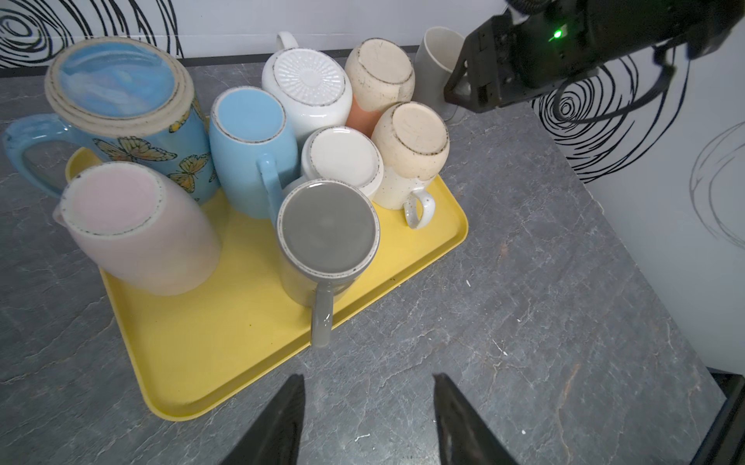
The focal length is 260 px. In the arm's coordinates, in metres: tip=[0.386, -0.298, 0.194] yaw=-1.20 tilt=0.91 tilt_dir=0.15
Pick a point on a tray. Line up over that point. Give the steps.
Tray: at (225, 346)
Going straight down, the gripper lands at: (316, 369)
Error right in the image ≈ -0.085 m
Error up in the image ≈ 0.019 m
Image right, in the arm's axes = (cos(yaw), sin(yaw)) = (cos(-1.20), sin(-1.20)) = (0.362, -0.932)
Image up, in the arm's axes = (-sin(yaw), cos(yaw)) = (0.932, 0.362)
Move = error right × image right + error up × image up = -0.085 × (0.362, -0.932) + 0.019 × (0.932, 0.362) = (-0.013, 0.086) m
New position = tip + move = (0.386, -0.298) + (-0.013, 0.086) = (0.373, -0.212) m
Distance to move = √((-0.013)² + 0.086²) = 0.087 m
Lined up before moving (within 0.02 m)? 0.087 ≥ 0.02, so no
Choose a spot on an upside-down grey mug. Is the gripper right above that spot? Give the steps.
Upside-down grey mug: at (328, 229)
Going straight down, the gripper lands at: (316, 369)
Error right in the image ≈ -0.009 m (measured parallel to the ground, though from here the point appears right of the landing spot)
Error up in the image ≈ 0.089 m
Image right, in the arm's axes = (cos(yaw), sin(yaw)) = (cos(-1.20), sin(-1.20)) = (0.362, -0.932)
Image up, in the arm's axes = (-sin(yaw), cos(yaw)) = (0.932, 0.362)
Move = error right × image right + error up × image up = -0.009 × (0.362, -0.932) + 0.089 × (0.932, 0.362) = (0.080, 0.041) m
New position = tip + move = (0.386, -0.298) + (0.080, 0.041) = (0.466, -0.257) m
Distance to move = √(0.080² + 0.041²) = 0.090 m
Lined up (within 0.02 m)? 0.090 ≥ 0.02, so no
